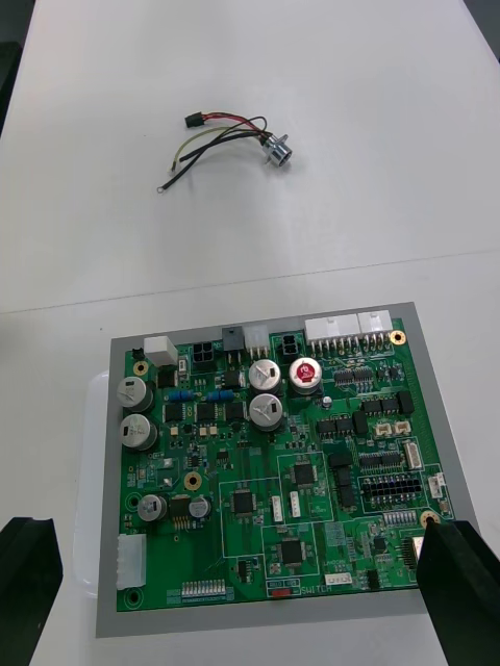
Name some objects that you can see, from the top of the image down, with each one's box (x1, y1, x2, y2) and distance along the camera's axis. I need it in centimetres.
1. wire harness with connector: [157, 111, 293, 194], 49.9 cm
2. gray flat tray: [96, 303, 478, 637], 20.3 cm
3. green circuit board: [117, 319, 453, 612], 21.3 cm
4. clear plastic tray: [73, 370, 109, 597], 34.8 cm

